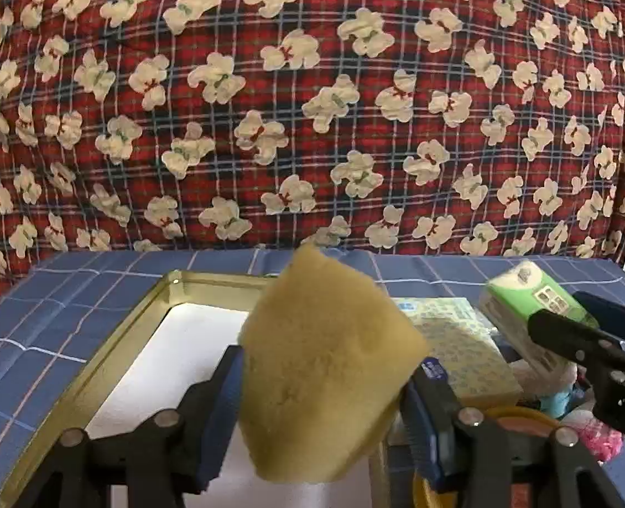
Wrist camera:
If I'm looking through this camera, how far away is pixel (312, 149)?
about 44.8 cm
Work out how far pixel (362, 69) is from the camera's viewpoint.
about 40.3 cm
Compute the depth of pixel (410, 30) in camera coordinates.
about 38.1 cm
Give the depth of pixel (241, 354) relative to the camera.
about 10.6 cm
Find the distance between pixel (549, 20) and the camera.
about 38.5 cm
